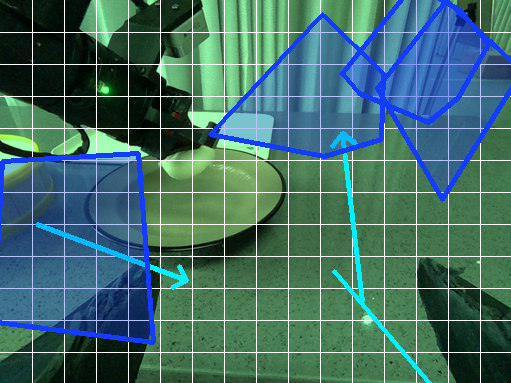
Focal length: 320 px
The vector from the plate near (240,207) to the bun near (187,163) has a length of 9.9 centimeters.
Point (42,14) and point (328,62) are 68.6 centimeters apart.
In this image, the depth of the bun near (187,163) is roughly 30.6 centimeters.
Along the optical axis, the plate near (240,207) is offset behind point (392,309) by 10.2 centimeters.
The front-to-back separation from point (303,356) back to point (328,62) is 51.8 centimeters.
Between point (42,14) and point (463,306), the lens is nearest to point (463,306).
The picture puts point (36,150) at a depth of 42.1 centimeters.
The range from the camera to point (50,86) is 19.5 centimeters.
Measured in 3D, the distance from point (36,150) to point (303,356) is 41.7 centimeters.
